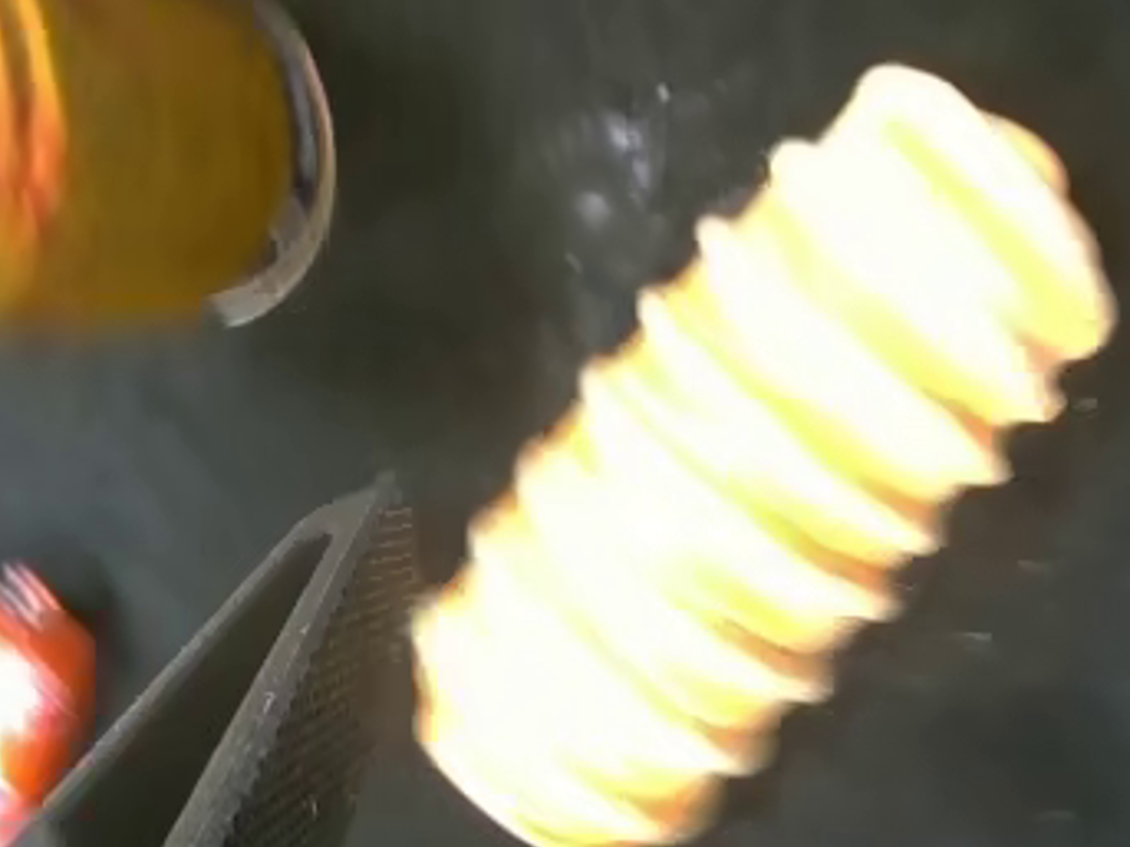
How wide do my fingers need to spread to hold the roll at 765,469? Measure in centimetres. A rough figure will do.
Roughly 6 centimetres.
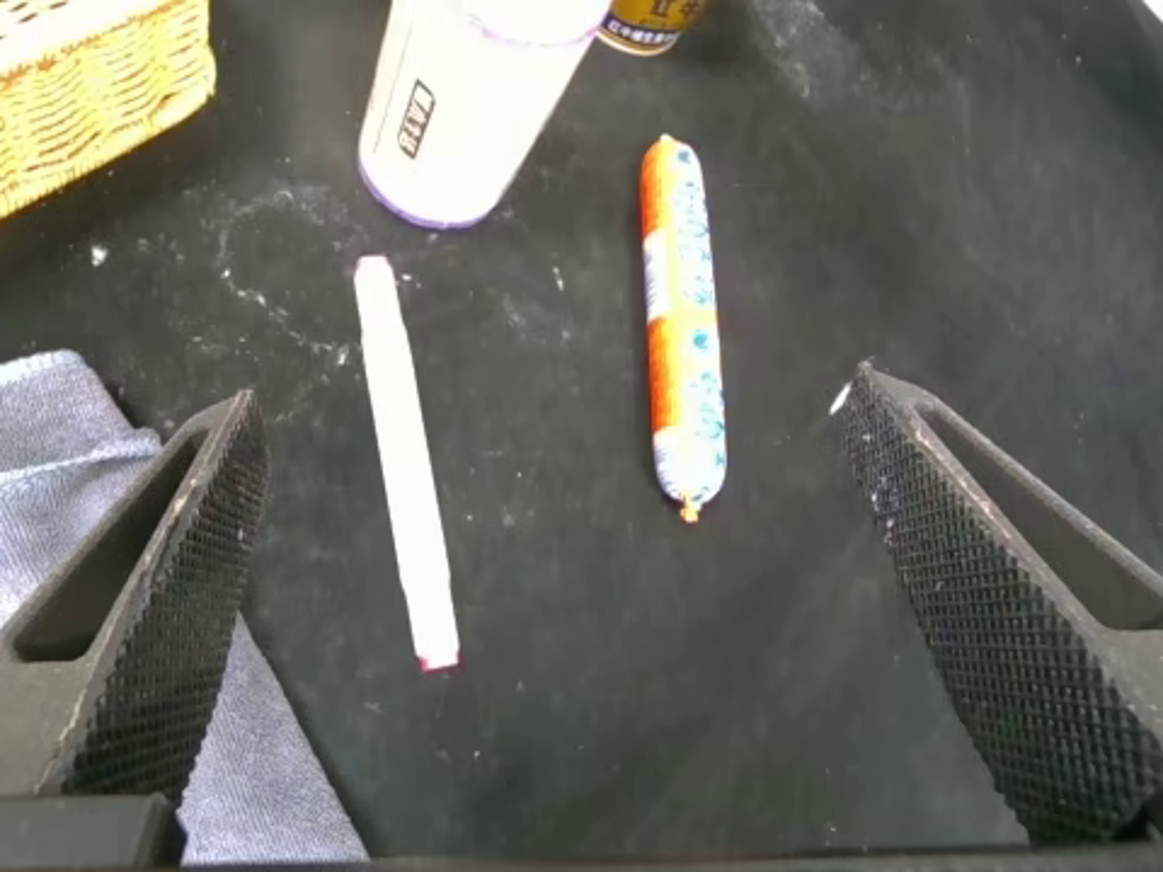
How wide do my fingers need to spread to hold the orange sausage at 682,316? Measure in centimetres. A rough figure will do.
Roughly 3 centimetres.
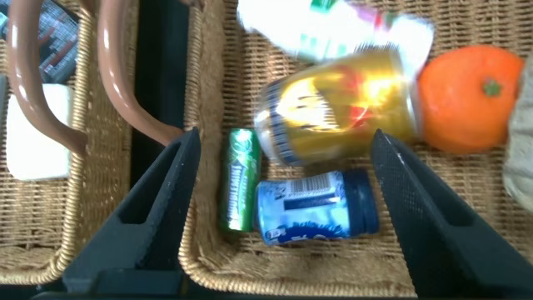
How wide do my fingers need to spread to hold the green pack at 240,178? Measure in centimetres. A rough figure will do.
Roughly 3 centimetres.
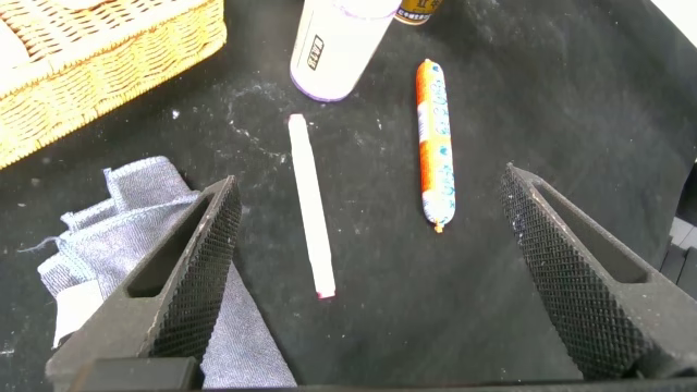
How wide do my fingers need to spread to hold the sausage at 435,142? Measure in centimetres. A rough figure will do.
Roughly 3 centimetres.
